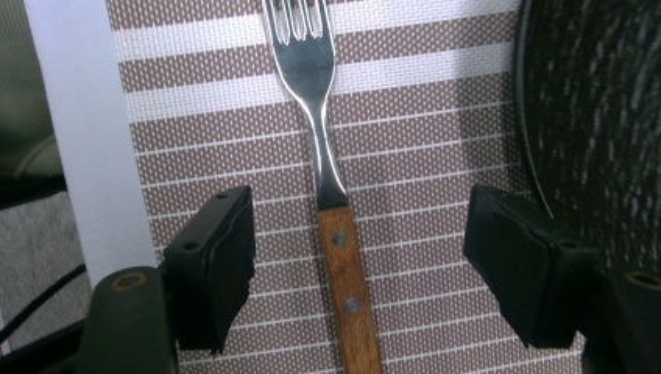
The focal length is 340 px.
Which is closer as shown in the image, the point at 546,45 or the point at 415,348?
the point at 546,45

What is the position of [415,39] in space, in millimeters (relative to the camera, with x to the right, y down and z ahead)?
(33, -57, 132)

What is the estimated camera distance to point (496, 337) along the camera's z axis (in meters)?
0.148

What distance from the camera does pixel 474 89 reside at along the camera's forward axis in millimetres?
135

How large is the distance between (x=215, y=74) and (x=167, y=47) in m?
0.020

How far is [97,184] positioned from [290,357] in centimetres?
10.6

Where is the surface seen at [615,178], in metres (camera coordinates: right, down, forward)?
(0.110, -0.003, 0.130)

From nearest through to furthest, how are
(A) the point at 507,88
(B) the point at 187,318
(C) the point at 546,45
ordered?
(B) the point at 187,318, (C) the point at 546,45, (A) the point at 507,88

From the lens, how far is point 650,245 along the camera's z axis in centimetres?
13.3

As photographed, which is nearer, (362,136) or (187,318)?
(187,318)

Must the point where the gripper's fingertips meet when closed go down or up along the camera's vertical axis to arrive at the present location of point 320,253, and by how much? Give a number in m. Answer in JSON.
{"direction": "down", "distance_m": 0.021}

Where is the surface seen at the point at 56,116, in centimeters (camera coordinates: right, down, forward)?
(-10.5, -2.7, 12.9)

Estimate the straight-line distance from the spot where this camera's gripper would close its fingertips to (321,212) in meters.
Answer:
0.022

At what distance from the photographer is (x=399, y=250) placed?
0.463 feet

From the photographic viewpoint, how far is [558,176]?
0.122m

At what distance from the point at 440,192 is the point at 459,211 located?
1.1 cm

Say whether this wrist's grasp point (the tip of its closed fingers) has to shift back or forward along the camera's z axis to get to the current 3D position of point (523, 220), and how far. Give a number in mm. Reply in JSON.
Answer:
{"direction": "back", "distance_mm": 35}

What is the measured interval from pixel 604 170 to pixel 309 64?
0.393ft

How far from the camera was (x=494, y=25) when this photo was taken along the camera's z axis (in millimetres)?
133

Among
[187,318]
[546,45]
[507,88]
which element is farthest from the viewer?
[507,88]

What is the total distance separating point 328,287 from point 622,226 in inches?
4.65

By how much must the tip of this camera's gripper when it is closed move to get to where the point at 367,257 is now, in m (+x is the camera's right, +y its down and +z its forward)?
(0.007, 0.023, 0.028)

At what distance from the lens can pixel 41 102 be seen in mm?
265

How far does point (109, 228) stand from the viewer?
0.445 ft

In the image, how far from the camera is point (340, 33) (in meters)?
0.130

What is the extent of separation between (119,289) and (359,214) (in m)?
0.092
